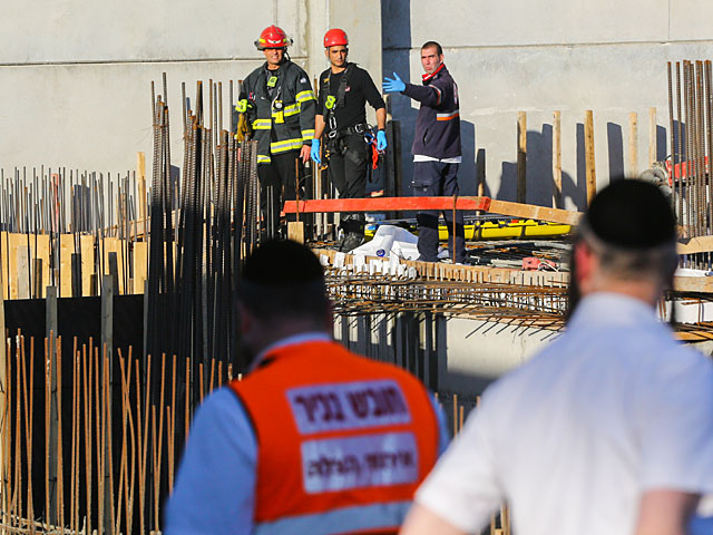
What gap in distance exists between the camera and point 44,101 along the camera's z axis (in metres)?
27.7

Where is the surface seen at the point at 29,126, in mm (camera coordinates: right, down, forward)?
(-3948, -1702, 27719)

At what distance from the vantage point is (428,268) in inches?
633

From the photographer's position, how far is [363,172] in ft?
66.3

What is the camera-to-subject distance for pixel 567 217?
15.8 m

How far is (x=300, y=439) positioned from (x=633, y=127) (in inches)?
859

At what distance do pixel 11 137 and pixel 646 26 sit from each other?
7.71 meters

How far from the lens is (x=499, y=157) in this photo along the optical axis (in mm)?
26969

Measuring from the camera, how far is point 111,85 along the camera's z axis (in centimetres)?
2759

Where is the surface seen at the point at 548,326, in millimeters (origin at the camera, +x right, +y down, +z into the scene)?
(1099, 334, 13125)

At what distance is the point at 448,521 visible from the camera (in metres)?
3.44

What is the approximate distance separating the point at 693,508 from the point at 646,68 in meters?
23.9

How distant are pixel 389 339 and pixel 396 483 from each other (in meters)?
11.0

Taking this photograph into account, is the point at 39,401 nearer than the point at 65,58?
Yes

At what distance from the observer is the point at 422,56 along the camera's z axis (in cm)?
1795

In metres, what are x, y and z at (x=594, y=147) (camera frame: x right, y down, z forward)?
(2.72, -1.37, 26.23)

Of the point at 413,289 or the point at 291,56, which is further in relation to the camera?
the point at 291,56

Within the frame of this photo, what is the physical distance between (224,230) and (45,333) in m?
1.26

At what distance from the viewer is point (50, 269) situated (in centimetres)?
1944

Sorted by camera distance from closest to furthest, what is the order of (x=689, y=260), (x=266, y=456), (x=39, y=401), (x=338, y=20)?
(x=266, y=456) < (x=39, y=401) < (x=689, y=260) < (x=338, y=20)

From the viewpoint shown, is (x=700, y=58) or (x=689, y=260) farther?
(x=700, y=58)

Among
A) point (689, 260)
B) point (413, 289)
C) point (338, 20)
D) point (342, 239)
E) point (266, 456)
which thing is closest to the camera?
point (266, 456)

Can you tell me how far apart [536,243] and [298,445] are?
20.0 metres
